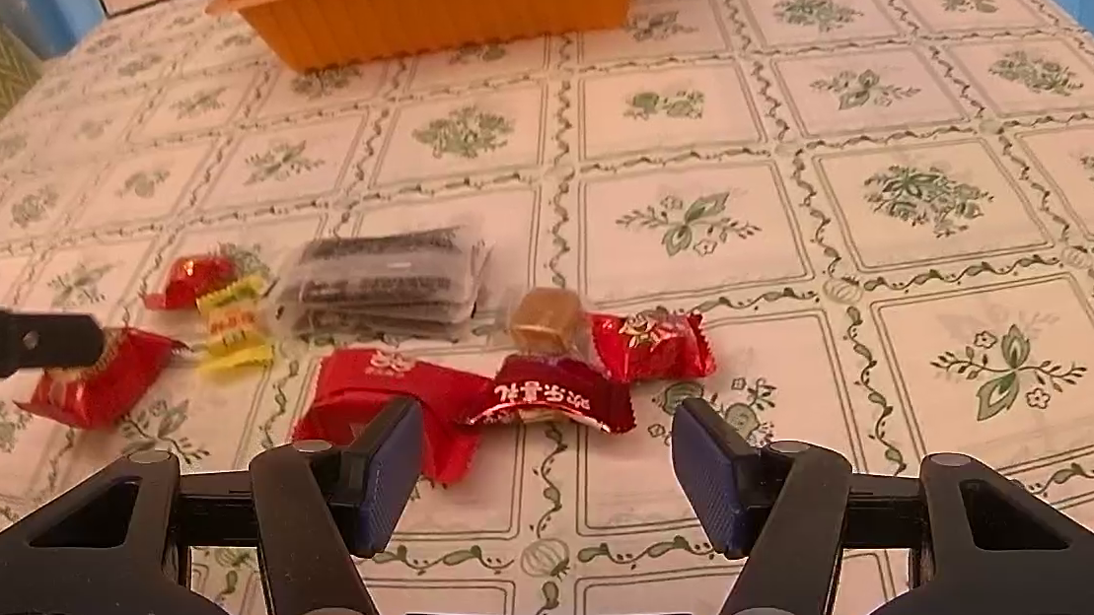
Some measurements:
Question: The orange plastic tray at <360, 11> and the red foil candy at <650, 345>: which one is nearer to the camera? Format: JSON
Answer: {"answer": "red foil candy"}

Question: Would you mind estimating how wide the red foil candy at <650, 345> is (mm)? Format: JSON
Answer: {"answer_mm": 21}

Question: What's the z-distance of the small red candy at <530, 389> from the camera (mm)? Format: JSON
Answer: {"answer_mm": 217}

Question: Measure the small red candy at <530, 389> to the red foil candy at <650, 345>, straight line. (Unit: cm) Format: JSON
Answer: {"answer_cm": 3.9}

